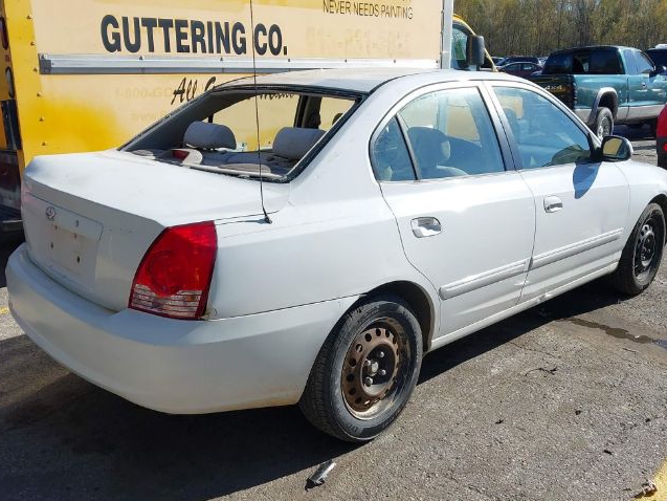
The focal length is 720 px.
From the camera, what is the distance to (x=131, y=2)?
18.2 feet

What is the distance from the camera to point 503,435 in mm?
3363

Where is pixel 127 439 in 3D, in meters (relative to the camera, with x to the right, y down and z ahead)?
(-0.96, 0.88, 3.29)

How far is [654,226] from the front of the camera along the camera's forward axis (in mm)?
5401

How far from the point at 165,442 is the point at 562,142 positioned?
9.74 feet

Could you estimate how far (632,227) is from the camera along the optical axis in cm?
500

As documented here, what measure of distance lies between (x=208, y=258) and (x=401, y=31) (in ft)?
19.6

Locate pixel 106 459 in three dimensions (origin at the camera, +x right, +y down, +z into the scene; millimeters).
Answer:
(-1005, 924, 3123)

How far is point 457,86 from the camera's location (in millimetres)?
3877

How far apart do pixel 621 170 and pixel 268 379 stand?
3169mm

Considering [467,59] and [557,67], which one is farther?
[557,67]

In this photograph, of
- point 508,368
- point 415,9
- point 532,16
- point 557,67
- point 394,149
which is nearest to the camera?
point 394,149

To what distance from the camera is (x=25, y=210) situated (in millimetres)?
3512

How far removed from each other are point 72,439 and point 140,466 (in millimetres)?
433

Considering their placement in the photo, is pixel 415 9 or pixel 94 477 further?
pixel 415 9

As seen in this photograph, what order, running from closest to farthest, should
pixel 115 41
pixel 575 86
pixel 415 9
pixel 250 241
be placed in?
pixel 250 241 → pixel 115 41 → pixel 415 9 → pixel 575 86

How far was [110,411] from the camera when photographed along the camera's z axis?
354 cm

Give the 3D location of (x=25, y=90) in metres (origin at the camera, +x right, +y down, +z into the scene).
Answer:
(-2.17, -1.12, 5.07)

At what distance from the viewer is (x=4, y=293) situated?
541 cm

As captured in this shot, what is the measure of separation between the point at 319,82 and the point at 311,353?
152cm

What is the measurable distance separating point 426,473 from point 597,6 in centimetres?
4794

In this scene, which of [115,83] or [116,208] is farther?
[115,83]

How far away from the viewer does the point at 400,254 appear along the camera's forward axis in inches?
126
